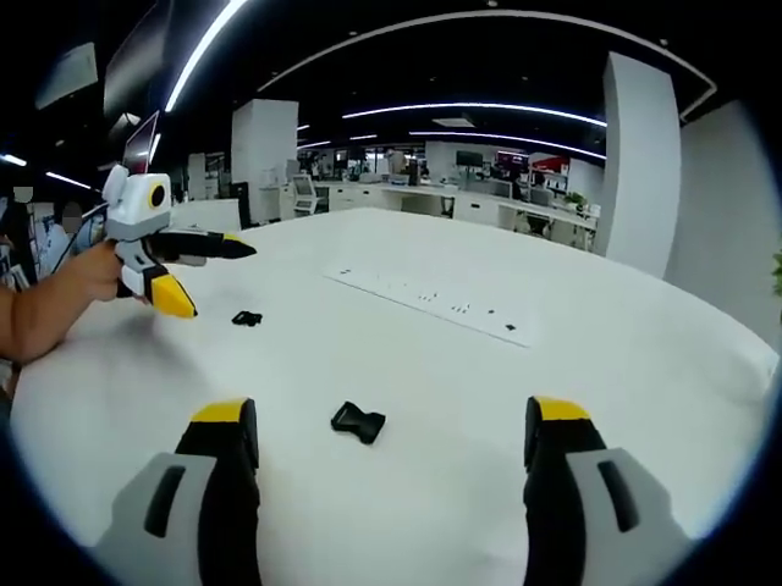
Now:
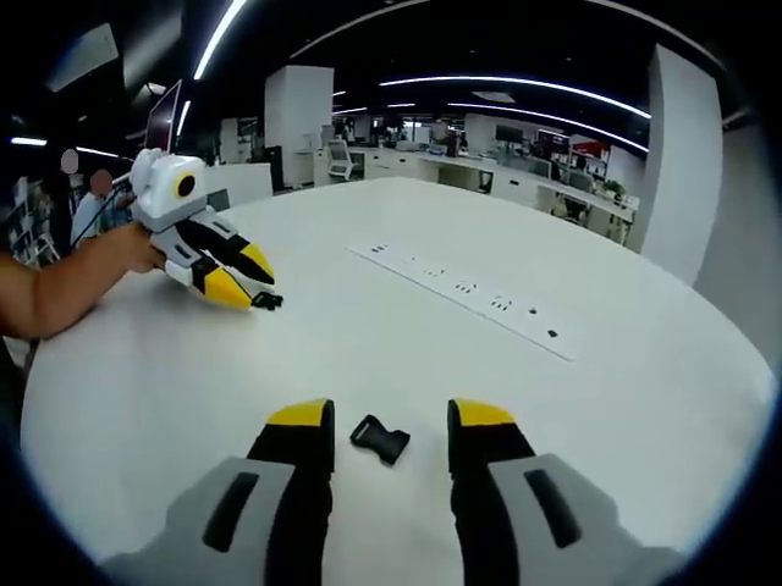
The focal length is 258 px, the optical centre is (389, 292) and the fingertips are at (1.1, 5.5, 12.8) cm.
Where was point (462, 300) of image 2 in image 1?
[424, 307]
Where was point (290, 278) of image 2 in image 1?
[266, 300]
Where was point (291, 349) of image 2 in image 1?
[270, 357]
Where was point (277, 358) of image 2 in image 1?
[258, 365]
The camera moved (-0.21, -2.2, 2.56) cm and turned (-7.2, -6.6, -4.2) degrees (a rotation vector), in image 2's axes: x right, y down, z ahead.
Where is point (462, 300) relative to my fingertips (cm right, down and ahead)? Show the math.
Match in image 1: (424, 307)
Lens distortion: small
With the camera's turn undone = (424, 307) rotated by (7.2, 6.6, 4.2) degrees = (455, 278)
Parallax in y = 278 - 300 = -22 px
Pixels from centre = 278 - 292 = -14 px
Depth = (focal length * move down - pixels from centre * move ahead) / parallax = (258 * (-2.2) - (-14) * 2.56) / (-22) = (-567.6 - (-35.84)) / (-22) = -531.76 / (-22) = 24.2 cm
Right of the camera: about 7.0 cm
Down from the camera: about 0.8 cm
From the fingertips = (right, down, depth) - fingertips = (7.0, 0.8, 24.2) - (1.1, 5.5, 12.8) = (5.9, -4.7, 11.4) cm
Between the fingers? no
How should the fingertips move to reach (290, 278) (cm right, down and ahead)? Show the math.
Match in image 1: (266, 300)
Lens distortion: small
With the camera's turn undone = (266, 300) rotated by (7.2, 6.6, 4.2) degrees = (301, 260)
Parallax in y = 260 - 278 = -18 px
Pixels from centre = 260 - 292 = -32 px
Depth = (focal length * move down - pixels from centre * move ahead) / parallax = (258 * (-2.2) - (-32) * 2.56) / (-18) = (-567.6 - (-81.92)) / (-18) = -485.68 / (-18) = 27.0 cm
Right of the camera: about -11.0 cm
Down from the camera: about -1.5 cm
From the fingertips = (right, down, depth) - fingertips = (-11.0, -1.5, 27.0) - (1.1, 5.5, 12.8) = (-12.1, -7.0, 14.2) cm
Between the fingers? no
